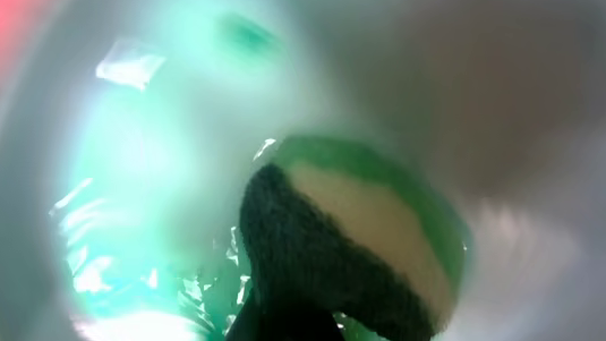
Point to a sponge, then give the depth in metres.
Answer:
(364,241), 0.091 metres

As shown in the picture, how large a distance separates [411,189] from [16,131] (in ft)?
0.284

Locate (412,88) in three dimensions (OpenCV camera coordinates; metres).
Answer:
(0.024, -0.018, 0.081)

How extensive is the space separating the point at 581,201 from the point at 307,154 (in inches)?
3.34

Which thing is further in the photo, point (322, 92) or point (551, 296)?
point (551, 296)

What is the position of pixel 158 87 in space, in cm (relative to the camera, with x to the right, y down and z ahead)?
(-2.7, -1.6, 6.8)

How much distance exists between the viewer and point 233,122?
0.242 ft

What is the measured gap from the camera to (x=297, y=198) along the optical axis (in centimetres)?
8.2

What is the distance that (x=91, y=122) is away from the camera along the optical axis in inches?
2.72

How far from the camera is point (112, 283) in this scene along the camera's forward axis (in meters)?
0.084

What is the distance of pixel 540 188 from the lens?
0.104 metres

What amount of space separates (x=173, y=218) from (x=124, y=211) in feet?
0.035

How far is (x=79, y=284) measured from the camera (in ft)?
0.271

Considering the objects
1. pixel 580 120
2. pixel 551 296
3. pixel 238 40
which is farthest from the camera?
pixel 551 296

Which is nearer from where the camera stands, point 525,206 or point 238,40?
point 238,40

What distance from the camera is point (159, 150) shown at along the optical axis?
73 millimetres

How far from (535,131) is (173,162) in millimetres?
87

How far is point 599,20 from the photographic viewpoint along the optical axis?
0.082 meters
